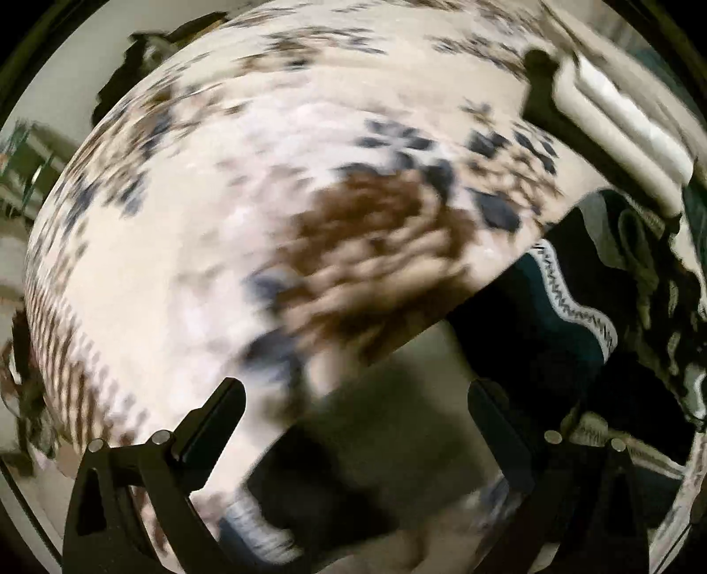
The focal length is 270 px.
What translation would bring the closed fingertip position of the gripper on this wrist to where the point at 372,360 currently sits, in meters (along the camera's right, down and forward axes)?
(0.010, 0.005, 0.046)

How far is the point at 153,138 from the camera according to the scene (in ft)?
0.779

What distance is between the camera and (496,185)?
213 millimetres

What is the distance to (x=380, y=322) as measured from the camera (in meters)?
0.183

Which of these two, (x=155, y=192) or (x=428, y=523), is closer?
(x=428, y=523)

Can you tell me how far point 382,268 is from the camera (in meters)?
0.193

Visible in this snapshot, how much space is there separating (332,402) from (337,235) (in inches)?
4.70

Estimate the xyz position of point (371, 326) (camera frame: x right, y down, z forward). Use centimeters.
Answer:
(1.0, 1.8, 18.3)

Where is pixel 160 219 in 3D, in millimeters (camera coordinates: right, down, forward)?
(-192, -77, 205)

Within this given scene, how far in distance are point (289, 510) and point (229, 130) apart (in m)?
0.357

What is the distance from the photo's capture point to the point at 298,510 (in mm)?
146

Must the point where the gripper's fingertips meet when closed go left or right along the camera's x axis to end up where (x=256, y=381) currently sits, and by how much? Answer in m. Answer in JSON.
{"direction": "left", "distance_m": 0.070}

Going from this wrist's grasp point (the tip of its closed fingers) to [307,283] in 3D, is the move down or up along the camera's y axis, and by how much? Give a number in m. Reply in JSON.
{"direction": "up", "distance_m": 0.046}

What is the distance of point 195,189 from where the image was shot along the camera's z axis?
21.2 cm

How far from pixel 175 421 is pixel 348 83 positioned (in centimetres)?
38.6

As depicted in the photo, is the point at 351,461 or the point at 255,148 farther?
the point at 255,148

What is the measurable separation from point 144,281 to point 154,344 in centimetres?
6.0

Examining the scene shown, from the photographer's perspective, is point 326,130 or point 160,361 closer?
point 160,361

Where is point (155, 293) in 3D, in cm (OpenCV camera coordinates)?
(-17.4, -0.5, 18.8)

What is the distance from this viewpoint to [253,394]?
17.1cm

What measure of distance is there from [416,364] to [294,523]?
149 millimetres

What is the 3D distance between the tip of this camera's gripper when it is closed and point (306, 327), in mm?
64

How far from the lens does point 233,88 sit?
0.836 ft

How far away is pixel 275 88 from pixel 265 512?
43.2 cm

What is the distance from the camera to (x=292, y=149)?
0.722ft
